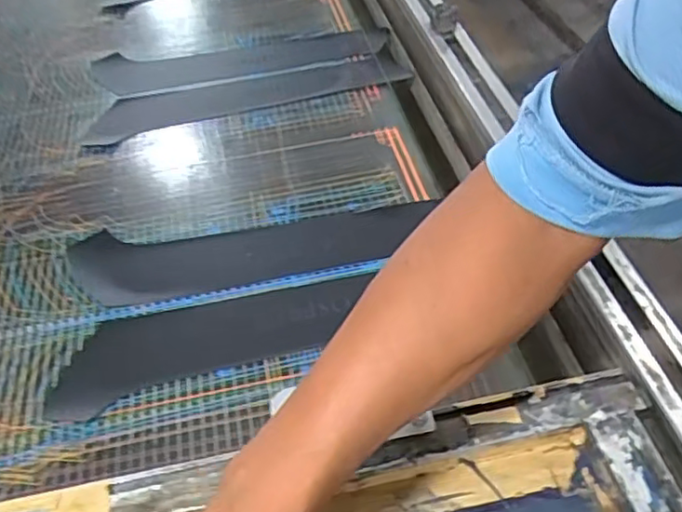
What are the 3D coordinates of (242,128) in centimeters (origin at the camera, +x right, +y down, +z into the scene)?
(-12.5, -16.1, 80.6)

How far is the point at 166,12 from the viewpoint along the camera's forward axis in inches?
40.80

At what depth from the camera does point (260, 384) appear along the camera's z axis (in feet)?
1.804

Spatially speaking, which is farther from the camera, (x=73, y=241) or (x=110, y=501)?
(x=73, y=241)

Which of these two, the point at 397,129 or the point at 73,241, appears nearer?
the point at 73,241

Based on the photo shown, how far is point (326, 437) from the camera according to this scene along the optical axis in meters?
0.308

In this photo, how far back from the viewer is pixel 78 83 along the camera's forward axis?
0.886 meters

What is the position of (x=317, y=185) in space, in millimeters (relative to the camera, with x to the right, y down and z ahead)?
(-26, -80, 718)

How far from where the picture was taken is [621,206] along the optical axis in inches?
11.38

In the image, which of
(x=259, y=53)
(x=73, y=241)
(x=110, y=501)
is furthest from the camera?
(x=259, y=53)

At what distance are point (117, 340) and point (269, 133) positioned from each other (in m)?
0.330

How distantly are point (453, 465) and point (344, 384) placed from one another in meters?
0.214

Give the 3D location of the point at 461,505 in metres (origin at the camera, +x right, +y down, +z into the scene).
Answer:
(0.089, 0.184, 0.469)

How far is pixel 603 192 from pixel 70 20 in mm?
991

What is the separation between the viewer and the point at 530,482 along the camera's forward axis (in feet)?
1.560

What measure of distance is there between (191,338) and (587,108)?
426mm

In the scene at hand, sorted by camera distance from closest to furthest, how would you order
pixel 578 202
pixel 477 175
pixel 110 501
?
1. pixel 578 202
2. pixel 477 175
3. pixel 110 501

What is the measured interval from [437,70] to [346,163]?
0.763 feet

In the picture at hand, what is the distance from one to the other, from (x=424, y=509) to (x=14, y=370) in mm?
383

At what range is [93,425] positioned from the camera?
20.92 inches

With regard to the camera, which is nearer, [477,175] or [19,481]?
[477,175]

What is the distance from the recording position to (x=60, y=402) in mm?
556

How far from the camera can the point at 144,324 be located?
23.90 inches
